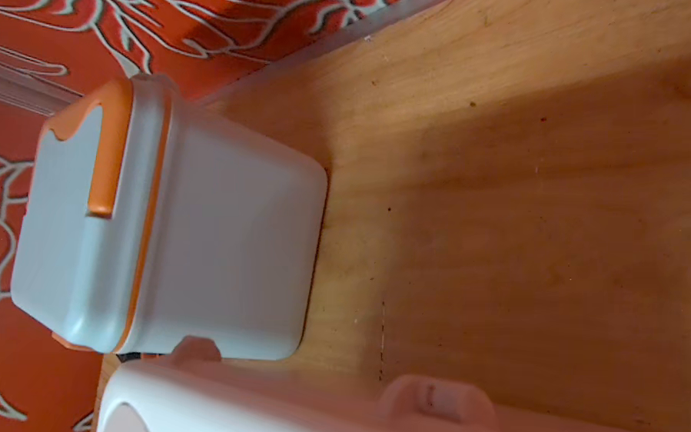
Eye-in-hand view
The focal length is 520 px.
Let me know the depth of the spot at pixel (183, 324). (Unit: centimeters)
It's roughly 33.0 centimeters from the lens.

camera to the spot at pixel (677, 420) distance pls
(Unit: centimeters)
That's 18.8 centimeters.

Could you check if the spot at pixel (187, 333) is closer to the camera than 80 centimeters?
yes

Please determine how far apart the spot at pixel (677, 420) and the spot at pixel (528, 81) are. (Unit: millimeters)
~181 millimeters

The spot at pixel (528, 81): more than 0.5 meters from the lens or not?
no

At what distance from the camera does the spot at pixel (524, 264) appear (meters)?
I'd say 0.263 meters.

